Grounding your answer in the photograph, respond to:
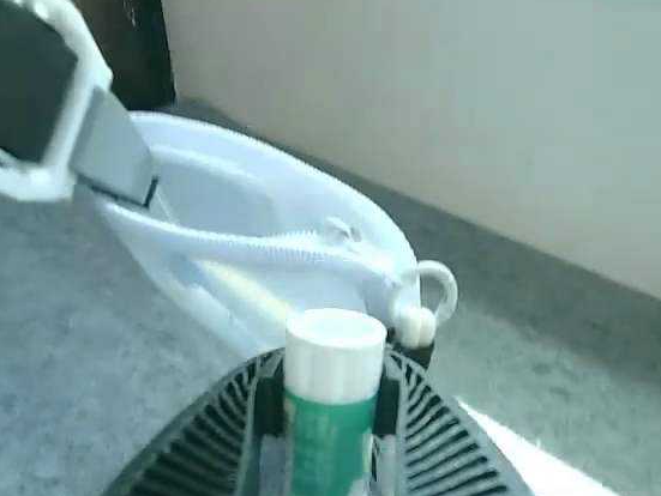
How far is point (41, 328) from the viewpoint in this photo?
40.4 centimetres

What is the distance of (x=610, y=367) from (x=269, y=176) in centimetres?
30.9

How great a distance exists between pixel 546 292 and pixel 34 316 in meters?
0.40

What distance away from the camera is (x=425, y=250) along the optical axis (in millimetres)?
486

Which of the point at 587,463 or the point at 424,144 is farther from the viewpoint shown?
the point at 424,144

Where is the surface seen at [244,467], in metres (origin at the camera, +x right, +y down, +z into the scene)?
(-0.014, 0.037, 0.090)

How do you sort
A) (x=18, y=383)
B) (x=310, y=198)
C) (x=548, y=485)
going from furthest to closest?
(x=18, y=383), (x=548, y=485), (x=310, y=198)

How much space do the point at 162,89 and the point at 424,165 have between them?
1.320 feet

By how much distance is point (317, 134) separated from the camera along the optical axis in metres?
0.61

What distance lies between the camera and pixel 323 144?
2.018 feet

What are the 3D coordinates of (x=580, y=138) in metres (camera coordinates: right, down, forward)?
(0.199, -0.088, 0.425)

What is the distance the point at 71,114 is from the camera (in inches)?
5.47

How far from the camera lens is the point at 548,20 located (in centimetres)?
40.2

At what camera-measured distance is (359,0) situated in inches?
19.83

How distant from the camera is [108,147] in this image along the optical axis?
15.4 centimetres

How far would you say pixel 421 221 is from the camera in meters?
0.53

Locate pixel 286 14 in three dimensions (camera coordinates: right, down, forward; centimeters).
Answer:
(-4.5, -24.0, 56.8)

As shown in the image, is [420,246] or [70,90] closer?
[70,90]

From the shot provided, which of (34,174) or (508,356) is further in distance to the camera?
(508,356)

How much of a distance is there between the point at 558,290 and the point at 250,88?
1.378ft

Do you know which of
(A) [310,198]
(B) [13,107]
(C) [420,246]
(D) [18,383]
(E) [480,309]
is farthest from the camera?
(C) [420,246]

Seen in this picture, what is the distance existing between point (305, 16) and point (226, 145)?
414 millimetres

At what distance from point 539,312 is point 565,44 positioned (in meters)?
0.20
